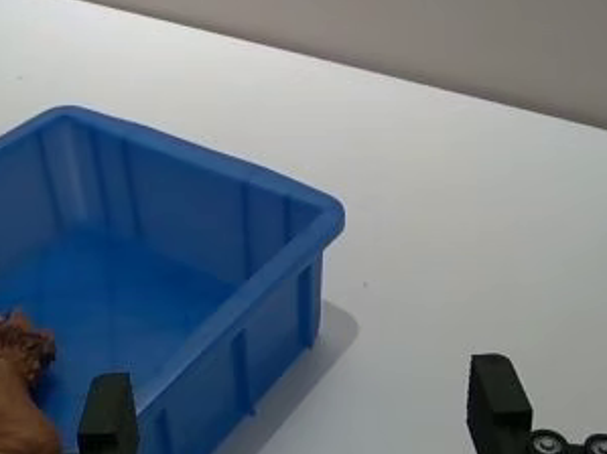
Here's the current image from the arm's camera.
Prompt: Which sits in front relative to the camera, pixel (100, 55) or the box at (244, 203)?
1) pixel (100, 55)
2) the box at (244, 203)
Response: 2

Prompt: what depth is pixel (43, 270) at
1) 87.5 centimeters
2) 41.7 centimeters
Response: 2

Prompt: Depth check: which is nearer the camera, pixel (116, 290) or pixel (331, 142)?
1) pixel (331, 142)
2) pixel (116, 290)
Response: 2

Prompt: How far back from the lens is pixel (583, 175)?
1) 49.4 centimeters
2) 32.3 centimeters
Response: 1

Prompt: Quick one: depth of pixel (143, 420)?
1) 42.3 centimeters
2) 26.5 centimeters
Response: 2

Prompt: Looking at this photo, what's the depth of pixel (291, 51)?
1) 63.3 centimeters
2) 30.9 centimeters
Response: 1

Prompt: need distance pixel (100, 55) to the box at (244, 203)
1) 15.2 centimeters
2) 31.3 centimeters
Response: 2

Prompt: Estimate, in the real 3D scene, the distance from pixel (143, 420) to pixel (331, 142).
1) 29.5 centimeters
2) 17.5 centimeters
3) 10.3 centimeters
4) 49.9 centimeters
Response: 1

